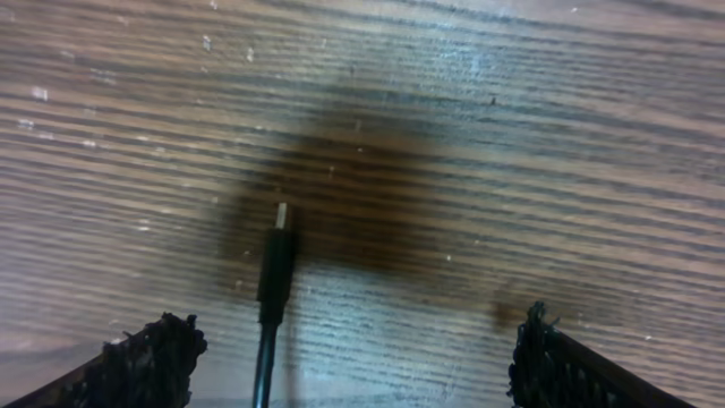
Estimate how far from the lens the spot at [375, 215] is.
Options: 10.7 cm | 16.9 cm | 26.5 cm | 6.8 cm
10.7 cm

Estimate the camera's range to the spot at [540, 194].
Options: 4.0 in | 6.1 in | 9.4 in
4.0 in

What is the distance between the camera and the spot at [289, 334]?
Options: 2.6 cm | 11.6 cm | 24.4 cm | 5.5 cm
11.6 cm

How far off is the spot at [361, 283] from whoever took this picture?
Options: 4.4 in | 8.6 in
4.4 in

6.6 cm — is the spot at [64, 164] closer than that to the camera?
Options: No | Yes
No

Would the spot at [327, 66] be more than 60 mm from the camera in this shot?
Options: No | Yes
Yes

